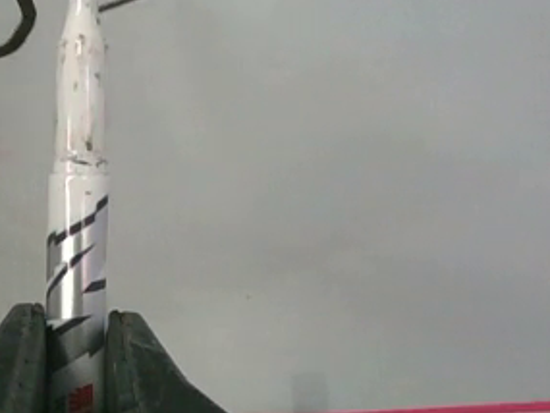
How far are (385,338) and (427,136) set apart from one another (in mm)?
74

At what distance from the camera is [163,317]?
0.949ft

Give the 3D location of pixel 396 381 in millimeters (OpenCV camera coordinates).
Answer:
(41, 61, 307)

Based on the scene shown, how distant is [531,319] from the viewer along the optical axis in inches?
11.41

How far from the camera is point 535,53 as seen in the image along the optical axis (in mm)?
250

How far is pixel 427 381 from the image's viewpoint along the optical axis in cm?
30.7

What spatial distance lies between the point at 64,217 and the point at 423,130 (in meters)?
0.149

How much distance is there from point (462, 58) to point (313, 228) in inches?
2.60

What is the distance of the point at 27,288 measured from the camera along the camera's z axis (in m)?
0.287

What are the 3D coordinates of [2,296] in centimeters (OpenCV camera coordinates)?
(-9.7, 3.2, 28.8)

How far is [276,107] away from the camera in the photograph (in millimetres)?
255

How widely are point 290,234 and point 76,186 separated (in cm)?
14.4

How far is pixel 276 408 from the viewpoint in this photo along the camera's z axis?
0.316 meters

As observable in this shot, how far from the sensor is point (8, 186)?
0.863 feet

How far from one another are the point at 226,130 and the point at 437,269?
0.080 m

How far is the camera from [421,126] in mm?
259

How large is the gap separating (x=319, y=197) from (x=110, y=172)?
6.5 cm

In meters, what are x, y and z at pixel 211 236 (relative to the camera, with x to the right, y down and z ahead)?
(-0.021, 0.010, 0.273)
